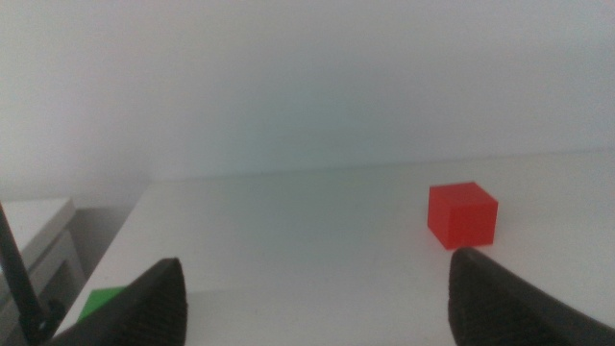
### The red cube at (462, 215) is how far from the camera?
Approximately 17.3 inches

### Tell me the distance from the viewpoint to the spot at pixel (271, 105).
Approximately 24.7 inches

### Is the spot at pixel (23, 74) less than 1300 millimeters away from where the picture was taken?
Yes

